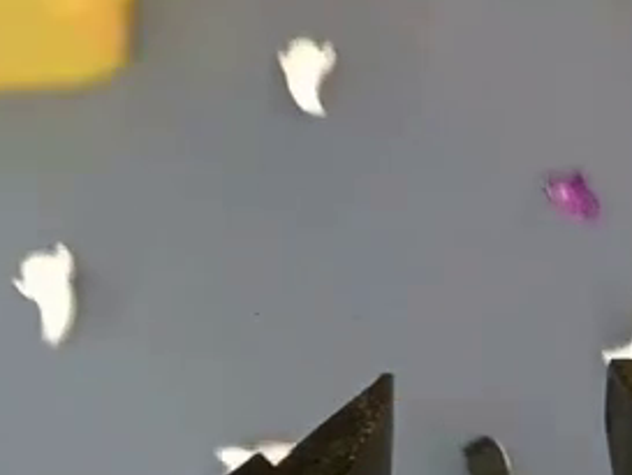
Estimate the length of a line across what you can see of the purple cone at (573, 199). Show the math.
Physical size ≈ 2.3 cm
Endpoints: (557, 172), (587, 222)
Apparent size = √((587 − 557)² + (222 − 172)²) = 58 px
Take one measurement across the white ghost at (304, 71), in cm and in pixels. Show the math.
Physical size ≈ 2.7 cm
Endpoints: (298, 104), (310, 40)
Apparent size = √((310 − 298)² + (104 − 40)²) = 65 px
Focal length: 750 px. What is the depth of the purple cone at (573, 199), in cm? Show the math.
Depth = focal length × physical size ÷ apparent size = 750 × 2.3 ÷ 58 = 29.7 cm
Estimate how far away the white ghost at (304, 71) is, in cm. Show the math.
Depth = focal length × physical size ÷ apparent size = 750 × 2.7 ÷ 65 = 31.2 cm
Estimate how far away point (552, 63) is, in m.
0.313
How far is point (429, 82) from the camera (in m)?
0.311
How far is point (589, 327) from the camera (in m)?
0.275
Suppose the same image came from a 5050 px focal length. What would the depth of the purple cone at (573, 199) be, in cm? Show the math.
Depth = focal length × physical size ÷ apparent size = 5050 × 2.3 ÷ 58 = 200.3 cm
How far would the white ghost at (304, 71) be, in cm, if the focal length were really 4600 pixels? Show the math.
Depth = focal length × physical size ÷ apparent size = 4600 × 2.7 ÷ 65 = 191.1 cm
